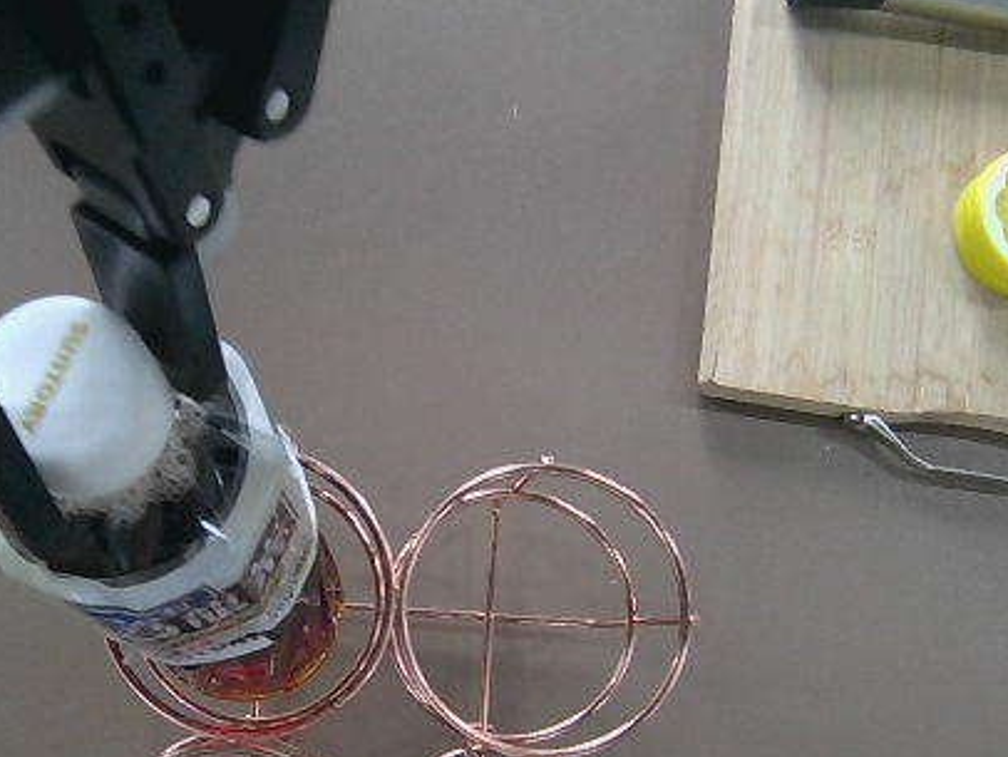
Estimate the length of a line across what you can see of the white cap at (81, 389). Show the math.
True span ~ 3.7 cm
Opposite edges: (27, 302), (137, 480)
Span in the image = sqrt((137 - 27)**2 + (480 - 302)**2) = 209 px
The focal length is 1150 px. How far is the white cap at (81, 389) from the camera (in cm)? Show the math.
Distance = focal length * true span / span in the image = 1150 * 3.7 / 209 = 20.4 cm
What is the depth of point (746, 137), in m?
0.483
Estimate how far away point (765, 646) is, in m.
0.464
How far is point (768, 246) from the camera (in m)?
0.476
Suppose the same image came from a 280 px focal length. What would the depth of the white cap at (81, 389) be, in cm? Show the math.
Distance = focal length * true span / span in the image = 280 * 3.7 / 209 = 5.0 cm
